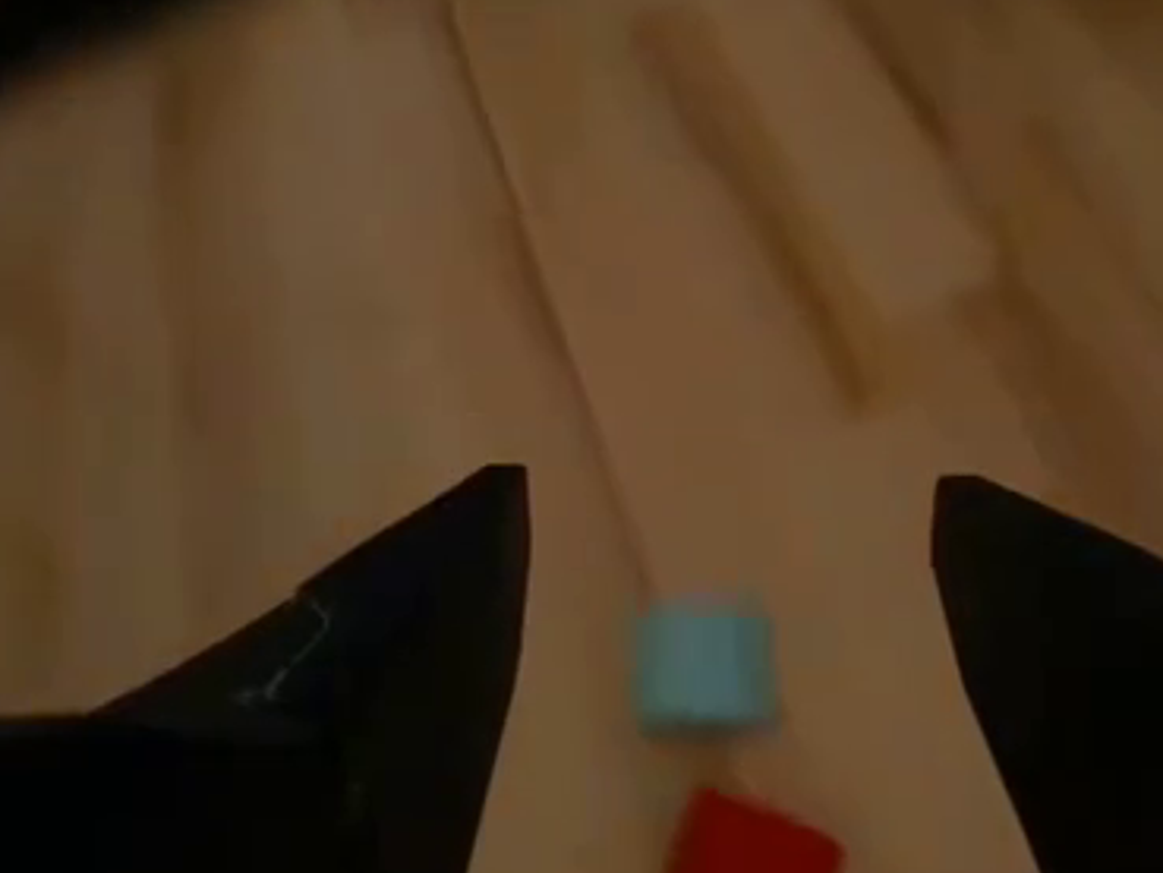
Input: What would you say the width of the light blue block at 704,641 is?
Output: I'd estimate 3.4 cm.
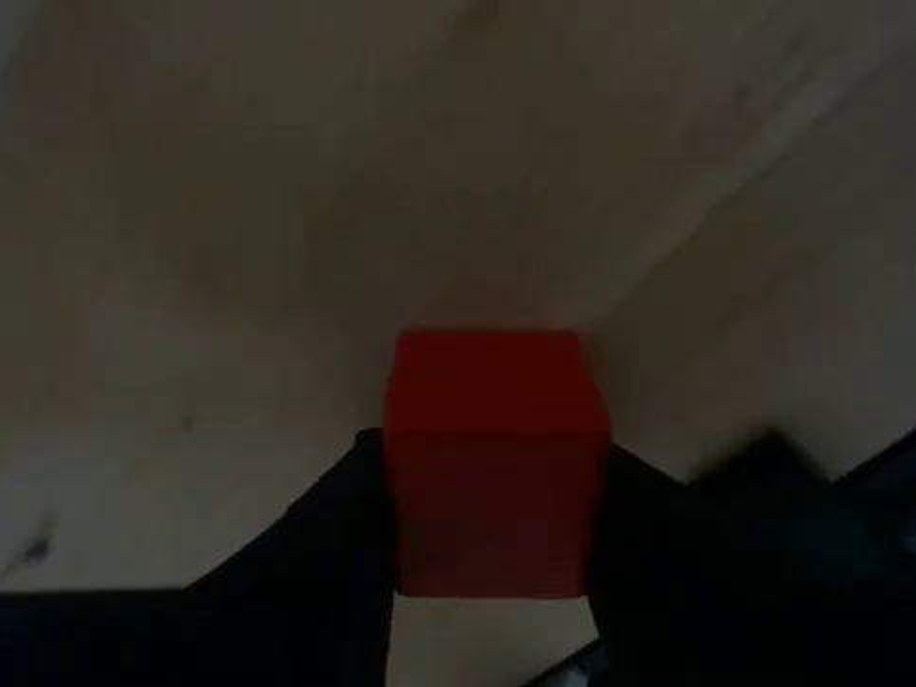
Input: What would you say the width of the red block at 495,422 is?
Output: I'd estimate 2.9 cm.
